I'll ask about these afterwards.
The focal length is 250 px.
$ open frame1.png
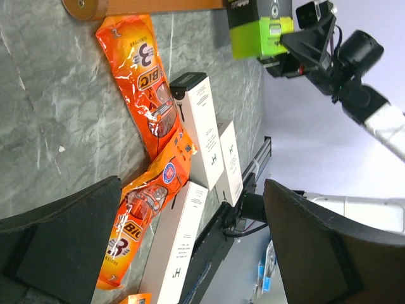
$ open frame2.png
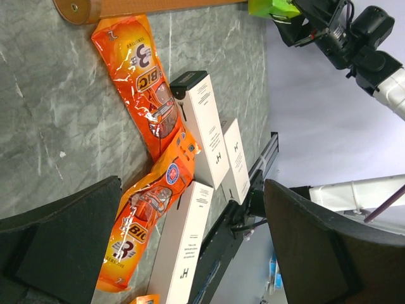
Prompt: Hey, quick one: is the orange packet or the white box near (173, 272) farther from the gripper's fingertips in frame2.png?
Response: white box

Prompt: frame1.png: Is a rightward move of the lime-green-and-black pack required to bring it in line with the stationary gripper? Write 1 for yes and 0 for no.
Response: 0

